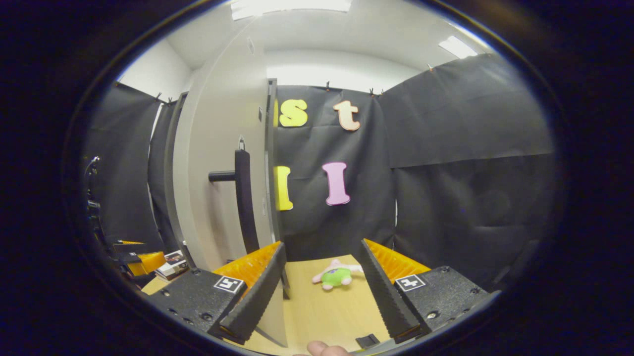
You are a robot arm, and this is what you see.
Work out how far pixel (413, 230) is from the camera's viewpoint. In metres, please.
0.880 m
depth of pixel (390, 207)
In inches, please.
42.2 in
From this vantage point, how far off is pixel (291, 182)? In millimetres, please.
1036 mm
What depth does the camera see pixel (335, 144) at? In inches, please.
43.3 in
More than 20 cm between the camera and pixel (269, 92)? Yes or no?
yes
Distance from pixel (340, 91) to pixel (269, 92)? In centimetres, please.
93.9 cm
